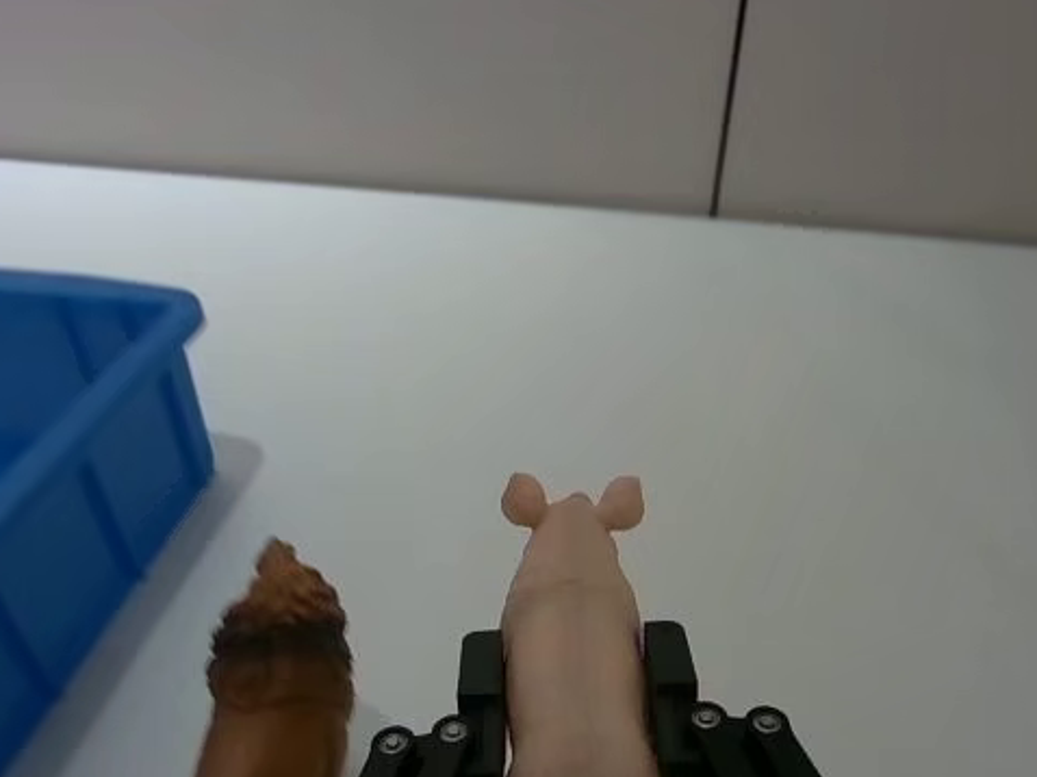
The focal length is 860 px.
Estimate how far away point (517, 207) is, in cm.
49.9
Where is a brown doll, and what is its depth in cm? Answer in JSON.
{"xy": [272, 760], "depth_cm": 18.6}
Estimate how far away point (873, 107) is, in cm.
46.2
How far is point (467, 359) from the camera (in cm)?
39.2
